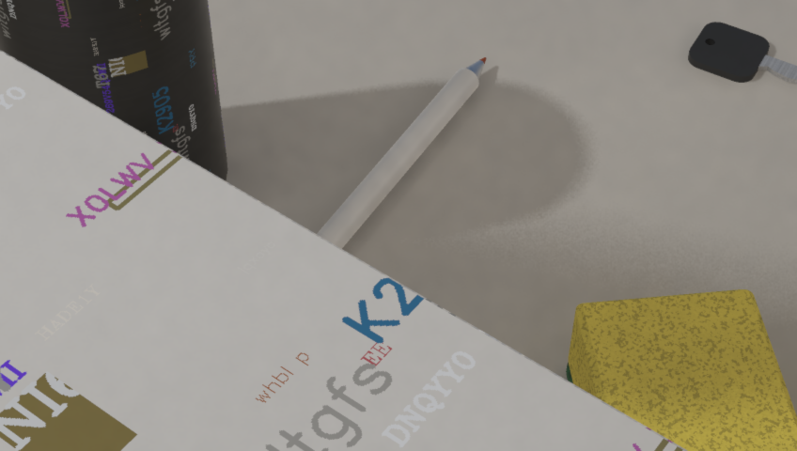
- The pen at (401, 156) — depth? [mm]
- About 529 mm
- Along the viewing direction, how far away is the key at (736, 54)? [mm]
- About 577 mm
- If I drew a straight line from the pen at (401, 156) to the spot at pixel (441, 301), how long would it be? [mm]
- About 62 mm
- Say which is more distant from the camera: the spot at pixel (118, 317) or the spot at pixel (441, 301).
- The spot at pixel (441, 301)
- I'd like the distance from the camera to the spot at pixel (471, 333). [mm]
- About 224 mm
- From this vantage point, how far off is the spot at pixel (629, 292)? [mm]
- About 499 mm
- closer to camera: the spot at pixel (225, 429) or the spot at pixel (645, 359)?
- The spot at pixel (225, 429)
